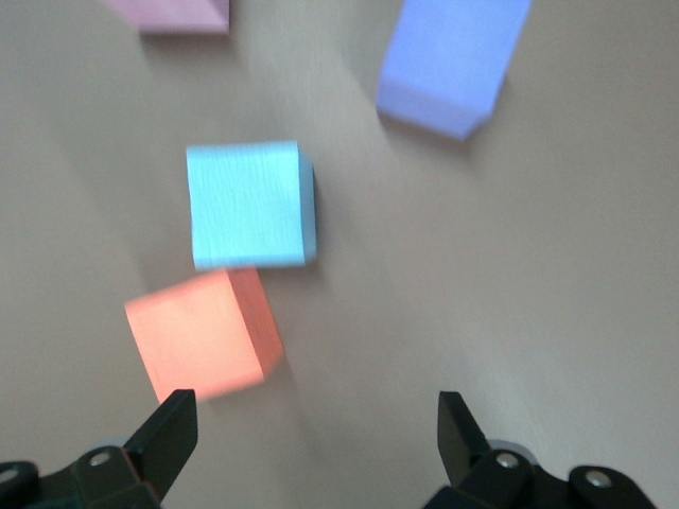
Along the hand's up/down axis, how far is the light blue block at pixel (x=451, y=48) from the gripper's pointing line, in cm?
Up: 16.4cm

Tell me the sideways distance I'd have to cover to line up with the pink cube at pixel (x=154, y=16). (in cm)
Left: 10.6cm

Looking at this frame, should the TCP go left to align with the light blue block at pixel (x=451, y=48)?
Nope

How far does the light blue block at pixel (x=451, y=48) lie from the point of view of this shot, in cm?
Roughly 20.6cm

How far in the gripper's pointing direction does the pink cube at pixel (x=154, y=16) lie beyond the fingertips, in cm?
Roughly 10.4cm

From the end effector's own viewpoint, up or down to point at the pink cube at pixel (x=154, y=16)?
Up

